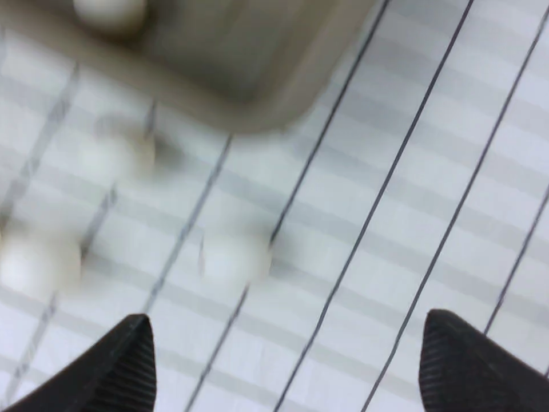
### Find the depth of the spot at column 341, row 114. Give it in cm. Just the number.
31.2

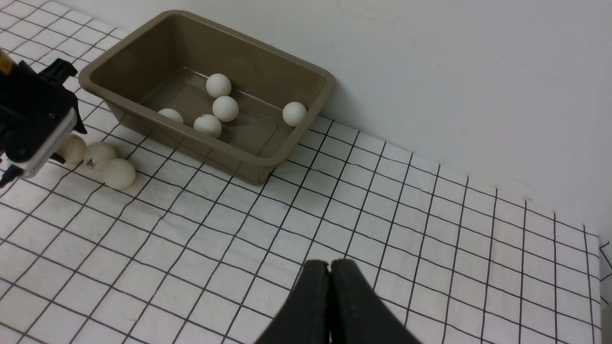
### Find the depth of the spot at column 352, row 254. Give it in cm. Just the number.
58.0

